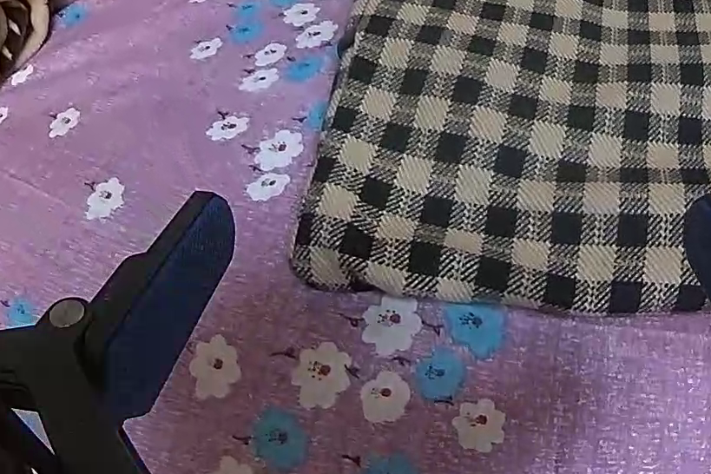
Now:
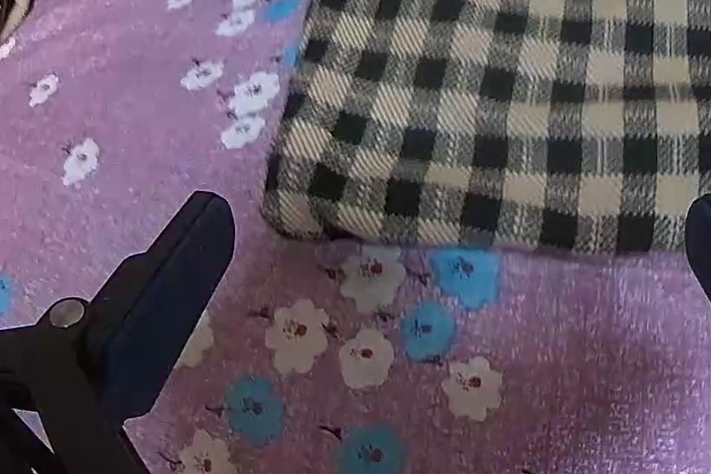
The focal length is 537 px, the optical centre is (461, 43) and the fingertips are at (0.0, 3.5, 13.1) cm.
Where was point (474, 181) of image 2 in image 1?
[487, 246]
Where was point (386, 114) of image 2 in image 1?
[408, 182]
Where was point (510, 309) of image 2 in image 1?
[513, 358]
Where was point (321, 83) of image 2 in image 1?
[349, 150]
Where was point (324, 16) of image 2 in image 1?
[352, 86]
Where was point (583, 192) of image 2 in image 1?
[582, 260]
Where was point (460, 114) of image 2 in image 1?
[476, 186]
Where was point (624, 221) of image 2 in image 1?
[616, 286]
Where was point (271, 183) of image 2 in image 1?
[302, 239]
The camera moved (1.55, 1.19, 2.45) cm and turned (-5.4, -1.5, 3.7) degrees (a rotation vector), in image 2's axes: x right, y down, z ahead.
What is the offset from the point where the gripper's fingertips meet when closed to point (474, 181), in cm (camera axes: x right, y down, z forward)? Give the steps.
Same point in image 1: (487, 246)
Lens distortion: small
With the camera's turn undone = (487, 246) rotated by (5.4, 1.5, -3.7) degrees = (511, 188)
Parallax in x = 511 − 474 = 37 px
Pixels from centre = 511 − 461 = 50 px
Depth = (focal length × move right − pixels from centre × move ahead) / parallax = (537 × 1.55 − 50 × 2.45) / 37 = (832.35 − 122.5) / 37 = 709.85 / 37 = 19.2 cm
Right of the camera = (x − centre x) × depth / focal length = (474 − 461) × 19.2 / 537 = 0.5 cm
Down from the camera = (y − centre y) × depth / focal length = (181 − 43) × 19.2 / 537 = 4.9 cm
Offset = (right, down, depth) − fingertips = (0.5, 4.9, 19.2) − (0.0, 3.5, 13.1) = (0.5, 1.4, 6.1) cm
Would the fingertips close on that exact spot? no
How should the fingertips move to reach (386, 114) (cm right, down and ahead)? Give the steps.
Same point in image 1: (408, 182)
Lens distortion: small
With the camera's turn undone = (408, 182) rotated by (5.4, 1.5, -3.7) degrees = (430, 132)
Parallax in x = 430 − 386 = 44 px
Pixels from centre = 430 − 461 = -31 px
Depth = (focal length × move right − pixels from centre × move ahead) / parallax = (537 × 1.55 − (-31) × 2.45) / 44 = (832.35 − (-75.95)) / 44 = 908.3 / 44 = 20.6 cm
Right of the camera = (x − centre x) × depth / focal length = (386 − 461) × 20.6 / 537 = -2.9 cm
Down from the camera = (y − centre y) × depth / focal length = (114 − 43) × 20.6 / 537 = 2.7 cm
Offset = (right, down, depth) − fingertips = (-2.9, 2.7, 20.6) − (0.0, 3.5, 13.1) = (-2.9, -0.8, 7.5) cm
Would the fingertips close on that exact spot? no
